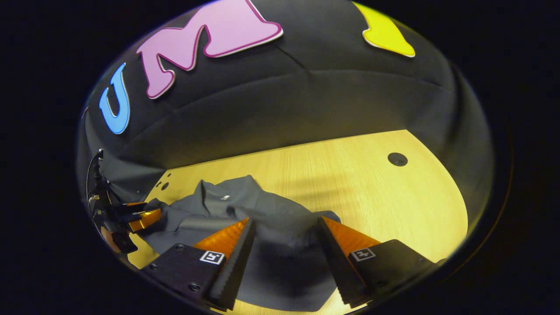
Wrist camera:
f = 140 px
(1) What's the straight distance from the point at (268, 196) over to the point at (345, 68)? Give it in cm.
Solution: 33.4 cm
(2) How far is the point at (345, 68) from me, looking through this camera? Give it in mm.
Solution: 196 mm
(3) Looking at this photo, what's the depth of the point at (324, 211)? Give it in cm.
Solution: 22.1 cm
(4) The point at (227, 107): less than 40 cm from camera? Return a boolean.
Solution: true
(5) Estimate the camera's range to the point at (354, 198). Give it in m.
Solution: 0.226 m
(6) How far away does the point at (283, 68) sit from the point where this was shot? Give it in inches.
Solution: 8.1 in
